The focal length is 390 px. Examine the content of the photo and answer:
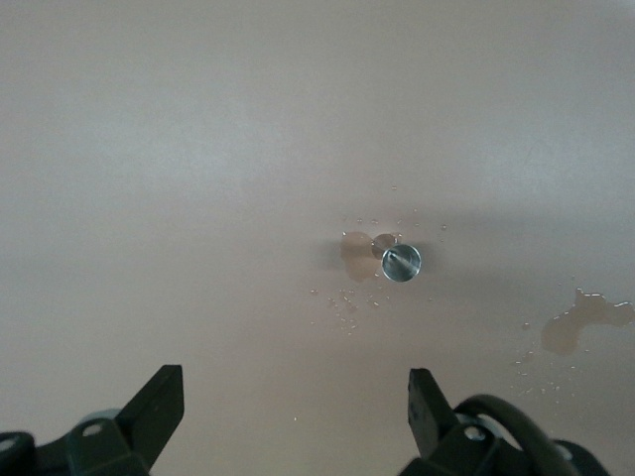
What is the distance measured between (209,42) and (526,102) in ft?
1.512

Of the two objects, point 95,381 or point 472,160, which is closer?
point 472,160

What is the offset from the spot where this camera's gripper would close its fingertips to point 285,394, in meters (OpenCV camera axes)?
(-0.047, 0.185, 0.459)

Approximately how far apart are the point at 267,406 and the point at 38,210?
1.538 ft

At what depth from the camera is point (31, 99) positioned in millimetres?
556

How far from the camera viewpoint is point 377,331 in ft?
1.985

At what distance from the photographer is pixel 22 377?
0.623 meters

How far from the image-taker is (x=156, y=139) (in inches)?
22.15

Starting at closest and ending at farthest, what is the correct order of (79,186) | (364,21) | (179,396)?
(179,396) < (364,21) < (79,186)

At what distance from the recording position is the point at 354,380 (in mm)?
618

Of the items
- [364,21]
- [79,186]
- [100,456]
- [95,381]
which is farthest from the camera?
[95,381]

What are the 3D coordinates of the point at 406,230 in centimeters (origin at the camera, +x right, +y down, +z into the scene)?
(12.9, -1.8, 58.0)

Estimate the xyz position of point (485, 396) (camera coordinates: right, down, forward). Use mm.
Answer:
(266, 248, 615)

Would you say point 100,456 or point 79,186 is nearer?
point 100,456

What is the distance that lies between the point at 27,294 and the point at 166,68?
1.354ft

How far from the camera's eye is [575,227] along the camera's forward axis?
578 mm

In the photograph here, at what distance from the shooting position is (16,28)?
1.775 ft

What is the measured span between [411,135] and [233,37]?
0.289 m

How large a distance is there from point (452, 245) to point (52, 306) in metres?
0.634

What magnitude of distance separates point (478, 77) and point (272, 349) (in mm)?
510

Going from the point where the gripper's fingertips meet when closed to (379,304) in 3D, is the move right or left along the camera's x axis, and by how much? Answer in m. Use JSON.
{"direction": "right", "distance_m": 0.102}

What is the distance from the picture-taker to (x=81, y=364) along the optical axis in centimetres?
61.8

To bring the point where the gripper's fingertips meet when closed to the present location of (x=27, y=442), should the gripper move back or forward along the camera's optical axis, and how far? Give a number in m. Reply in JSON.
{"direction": "back", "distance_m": 0.067}

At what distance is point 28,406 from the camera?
631 millimetres

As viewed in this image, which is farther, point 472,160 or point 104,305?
point 104,305

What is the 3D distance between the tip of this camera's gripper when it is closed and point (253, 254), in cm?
43.6

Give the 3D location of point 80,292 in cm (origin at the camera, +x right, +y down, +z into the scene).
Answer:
(-37.7, 7.8, 60.0)
